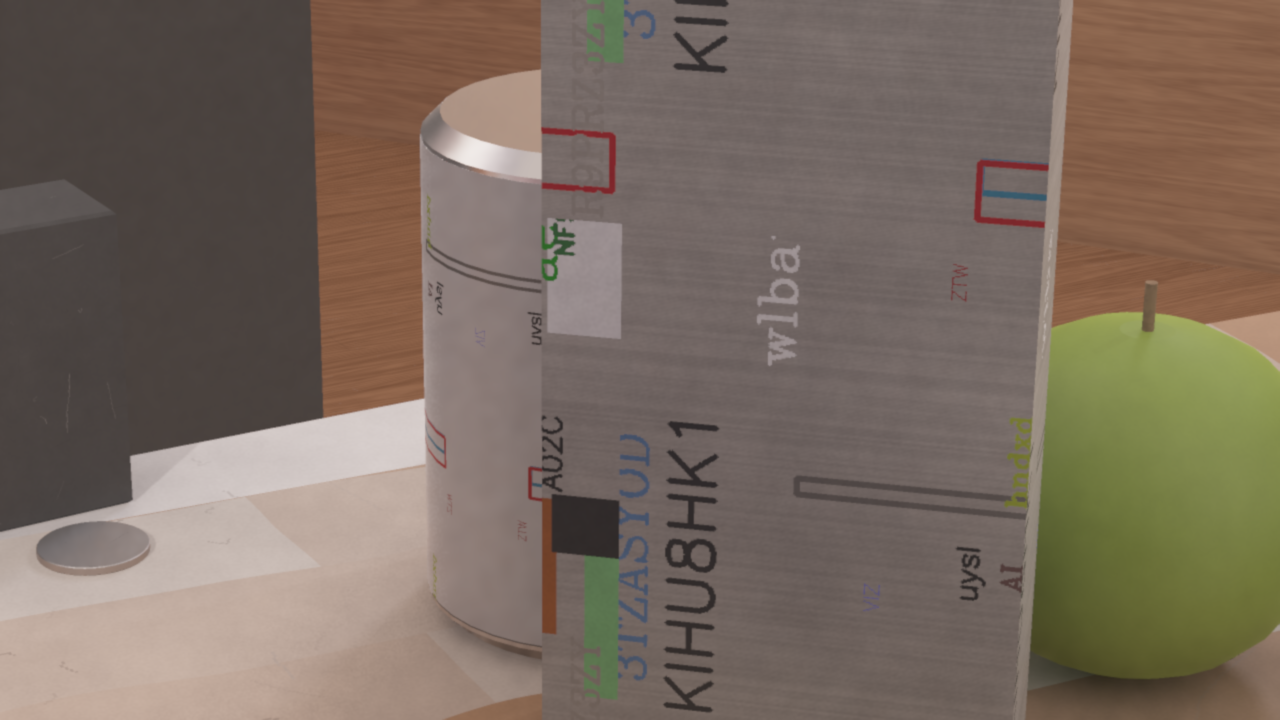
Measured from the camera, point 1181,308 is three thousand one hundred fifteen millimetres away.
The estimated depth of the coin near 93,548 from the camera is six hundred forty millimetres.
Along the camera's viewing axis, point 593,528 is five hundred twenty-seven millimetres out.
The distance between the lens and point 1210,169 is three thousand two hundred seventeen millimetres.
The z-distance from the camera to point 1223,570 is five hundred fifty-four millimetres.
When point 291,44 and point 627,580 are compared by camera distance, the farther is point 291,44.
